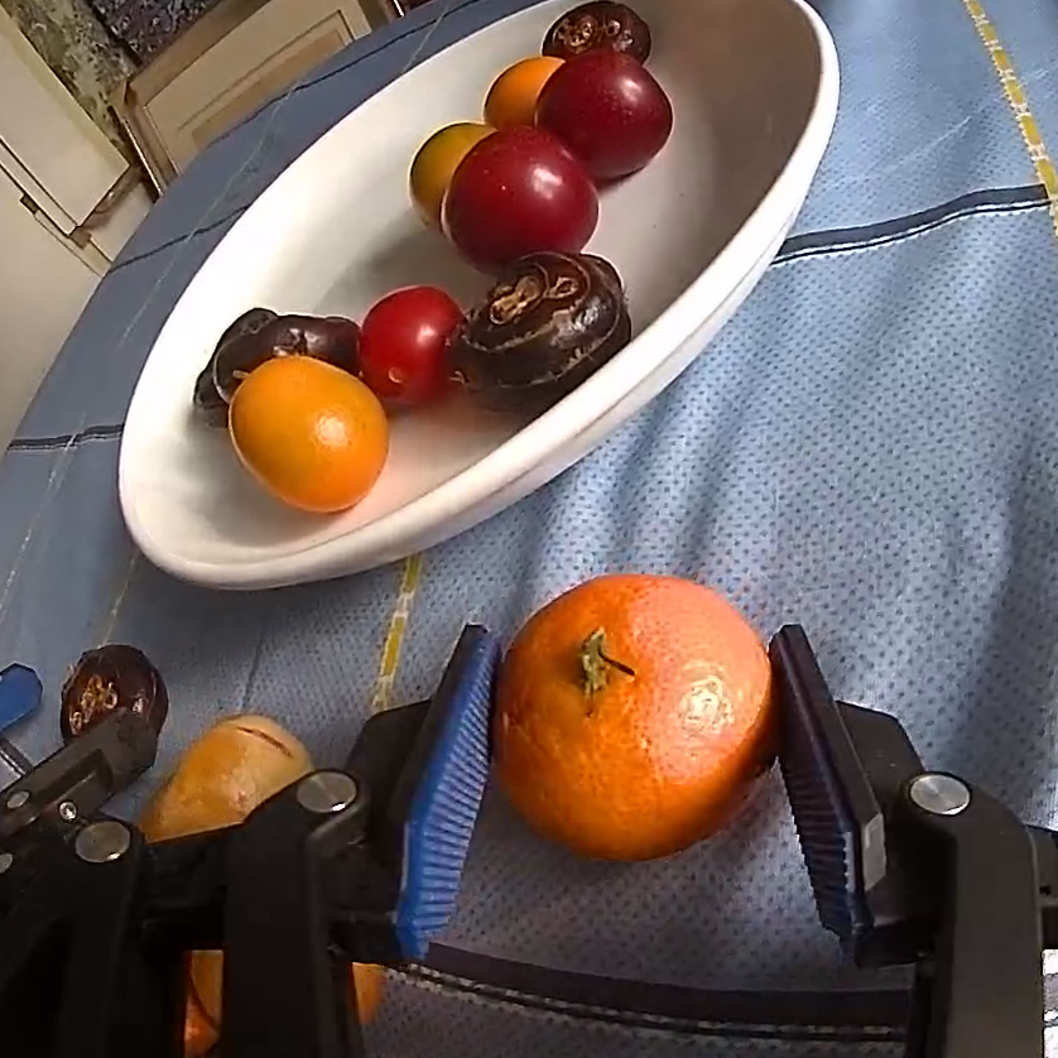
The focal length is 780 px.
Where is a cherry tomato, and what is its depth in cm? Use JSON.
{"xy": [403, 338], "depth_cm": 18.1}
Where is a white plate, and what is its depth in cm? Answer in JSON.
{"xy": [691, 230], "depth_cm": 19.5}
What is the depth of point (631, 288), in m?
0.193
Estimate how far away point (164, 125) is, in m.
1.149
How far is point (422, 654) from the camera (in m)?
0.166
